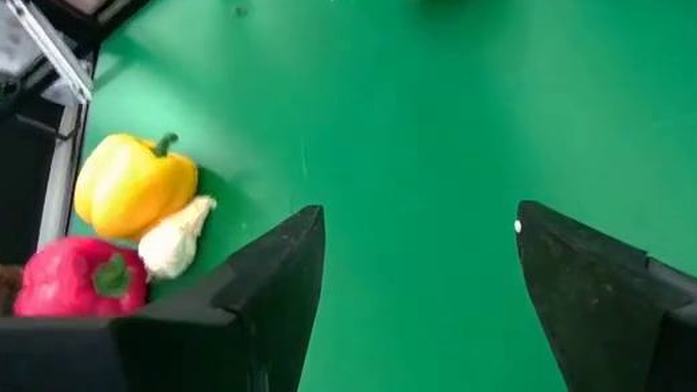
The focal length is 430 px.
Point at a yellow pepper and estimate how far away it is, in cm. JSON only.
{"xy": [136, 184], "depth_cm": 31.7}
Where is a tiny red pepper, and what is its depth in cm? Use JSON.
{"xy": [85, 274], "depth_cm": 30.8}
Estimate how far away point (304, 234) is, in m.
0.085
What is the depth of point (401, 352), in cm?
22.1
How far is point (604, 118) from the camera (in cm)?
21.5
